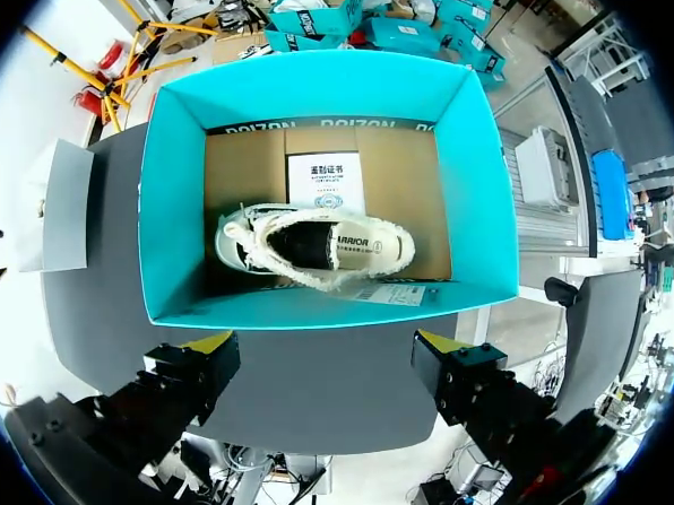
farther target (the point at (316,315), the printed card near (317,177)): the printed card near (317,177)
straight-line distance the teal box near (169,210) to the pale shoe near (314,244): 0.19 meters
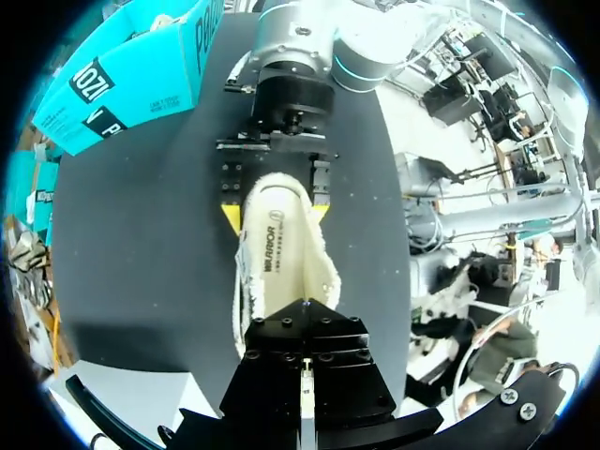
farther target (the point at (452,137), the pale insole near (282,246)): the point at (452,137)
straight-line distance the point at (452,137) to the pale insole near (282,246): 2.60 meters
